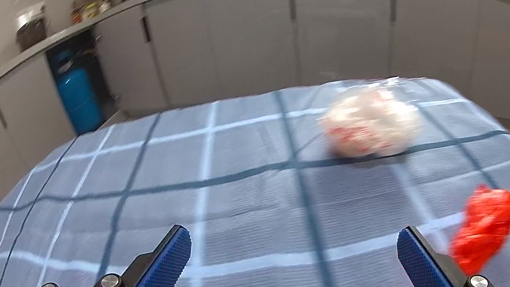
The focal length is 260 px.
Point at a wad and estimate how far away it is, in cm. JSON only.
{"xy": [372, 129], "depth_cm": 24.5}
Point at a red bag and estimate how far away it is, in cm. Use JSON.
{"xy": [484, 229], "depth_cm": 14.5}
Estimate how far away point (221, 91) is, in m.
1.292
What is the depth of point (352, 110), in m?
0.258
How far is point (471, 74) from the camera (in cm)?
97.2
